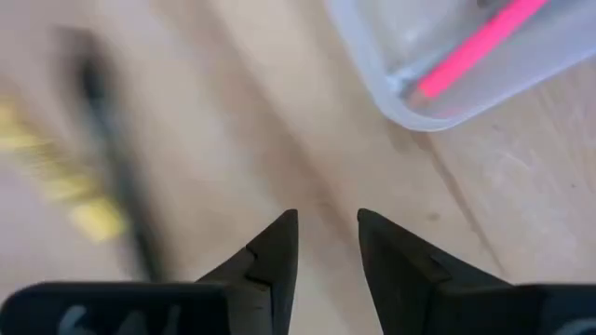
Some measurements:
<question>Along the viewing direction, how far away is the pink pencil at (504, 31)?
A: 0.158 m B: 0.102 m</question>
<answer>B</answer>
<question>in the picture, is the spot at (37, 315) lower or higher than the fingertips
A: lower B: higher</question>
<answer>A</answer>
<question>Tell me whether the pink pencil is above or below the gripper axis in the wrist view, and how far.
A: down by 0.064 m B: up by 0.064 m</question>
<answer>B</answer>
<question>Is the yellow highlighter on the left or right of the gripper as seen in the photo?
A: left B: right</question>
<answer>A</answer>
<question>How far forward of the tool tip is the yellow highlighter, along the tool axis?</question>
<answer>0.016 m</answer>
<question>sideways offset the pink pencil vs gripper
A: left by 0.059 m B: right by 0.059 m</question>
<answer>B</answer>
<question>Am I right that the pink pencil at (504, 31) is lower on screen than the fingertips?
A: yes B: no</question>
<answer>B</answer>
